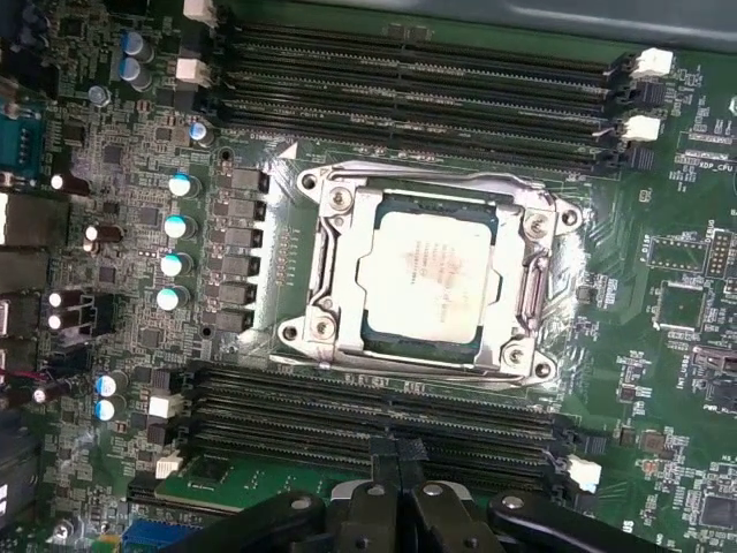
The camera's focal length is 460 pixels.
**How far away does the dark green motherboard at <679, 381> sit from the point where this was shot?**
167 mm

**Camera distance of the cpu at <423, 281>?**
161 mm

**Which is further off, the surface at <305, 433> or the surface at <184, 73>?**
the surface at <305, 433>

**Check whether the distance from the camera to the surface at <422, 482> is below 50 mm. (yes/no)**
no

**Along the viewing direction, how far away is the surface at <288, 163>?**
168 mm

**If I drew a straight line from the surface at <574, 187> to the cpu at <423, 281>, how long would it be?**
65 mm

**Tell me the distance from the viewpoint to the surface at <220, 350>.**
175 mm

